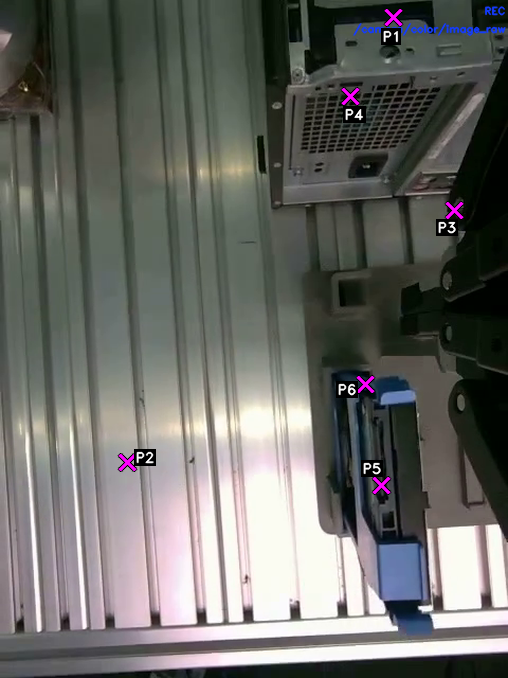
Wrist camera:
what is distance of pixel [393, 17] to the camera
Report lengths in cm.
19.0 cm
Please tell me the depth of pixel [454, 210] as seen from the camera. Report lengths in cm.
11.2 cm
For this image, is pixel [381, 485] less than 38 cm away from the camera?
yep
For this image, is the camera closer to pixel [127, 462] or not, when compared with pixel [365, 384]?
nope
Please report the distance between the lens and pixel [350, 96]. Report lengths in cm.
22.7 cm
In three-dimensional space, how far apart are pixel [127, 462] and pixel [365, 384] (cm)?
23.5 cm
